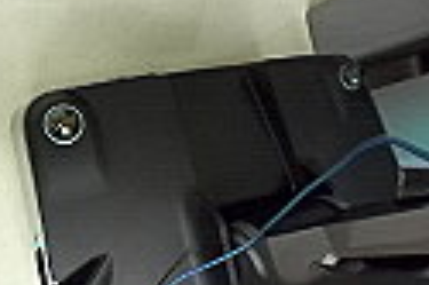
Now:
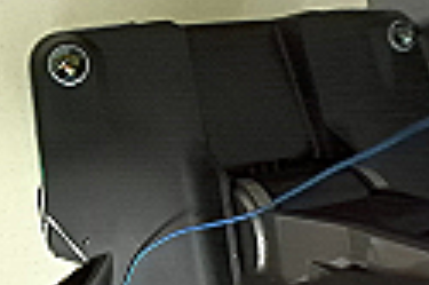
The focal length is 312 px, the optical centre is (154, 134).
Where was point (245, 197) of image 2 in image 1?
[244, 240]
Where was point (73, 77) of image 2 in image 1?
[70, 135]
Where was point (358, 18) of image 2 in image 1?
[313, 63]
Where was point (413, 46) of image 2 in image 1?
[360, 86]
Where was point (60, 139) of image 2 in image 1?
[59, 198]
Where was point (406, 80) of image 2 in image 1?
[357, 115]
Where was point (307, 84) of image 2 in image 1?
[278, 124]
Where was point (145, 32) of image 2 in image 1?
[134, 87]
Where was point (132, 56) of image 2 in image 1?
[123, 111]
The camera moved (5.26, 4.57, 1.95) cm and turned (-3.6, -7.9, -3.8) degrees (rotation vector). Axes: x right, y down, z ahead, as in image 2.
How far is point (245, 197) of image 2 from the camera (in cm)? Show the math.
Same point in image 1: (244, 240)
Lens distortion: small
Corrected for the turn = (244, 240) rotated by (3.6, 7.9, 3.8) degrees = (283, 230)
Parallax in x = 283 - 245 = 38 px
Pixels from centre = 283 - 154 = 129 px
Depth = (focal length × move right - pixels from centre × move ahead) / parallax = (312 × 5.26 - 129 × 1.95) / 38 = (1641.12 - 251.55) / 38 = 1389.57 / 38 = 36.6 cm
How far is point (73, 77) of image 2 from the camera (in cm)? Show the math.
Same point in image 1: (70, 135)
Lens distortion: small
Corrected for the turn = (70, 135) rotated by (3.6, 7.9, 3.8) degrees = (115, 112)
Parallax in x = 115 - 73 = 42 px
Pixels from centre = 115 - 154 = -39 px
Depth = (focal length × move right - pixels from centre × move ahead) / parallax = (312 × 5.26 - (-39) × 1.95) / 42 = (1641.12 - (-76.05)) / 42 = 1717.17 / 42 = 40.9 cm
